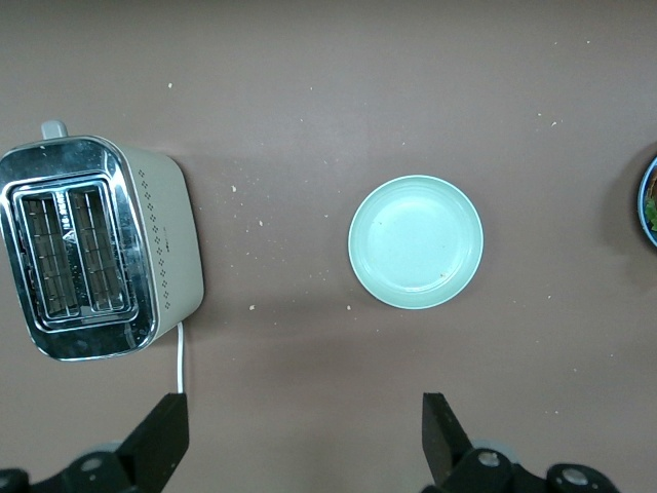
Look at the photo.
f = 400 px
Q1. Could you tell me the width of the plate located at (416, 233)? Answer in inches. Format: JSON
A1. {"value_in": 7.8}

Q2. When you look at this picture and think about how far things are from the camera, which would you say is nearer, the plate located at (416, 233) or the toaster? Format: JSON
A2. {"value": "toaster"}

